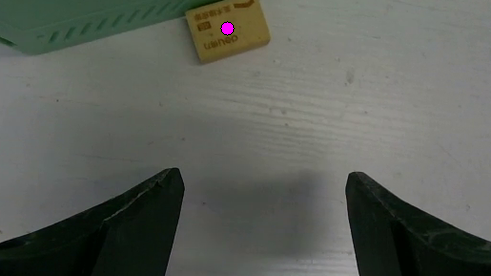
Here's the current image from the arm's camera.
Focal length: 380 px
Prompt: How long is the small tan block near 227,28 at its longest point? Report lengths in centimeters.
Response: 3.3 centimetres.

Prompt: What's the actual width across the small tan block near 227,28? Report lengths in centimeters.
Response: 2.3 centimetres.

